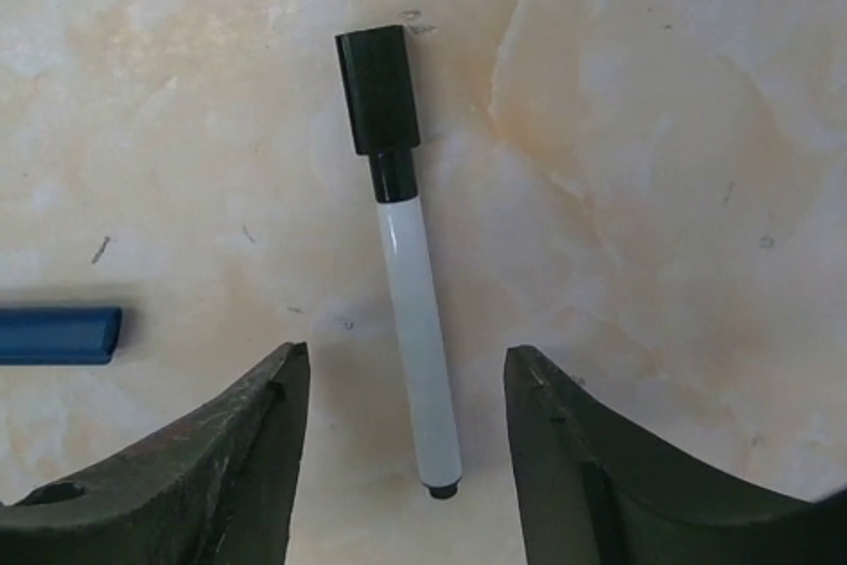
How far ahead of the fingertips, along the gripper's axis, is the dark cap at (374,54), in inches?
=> 1.3 in.
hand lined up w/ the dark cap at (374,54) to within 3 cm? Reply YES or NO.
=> NO.
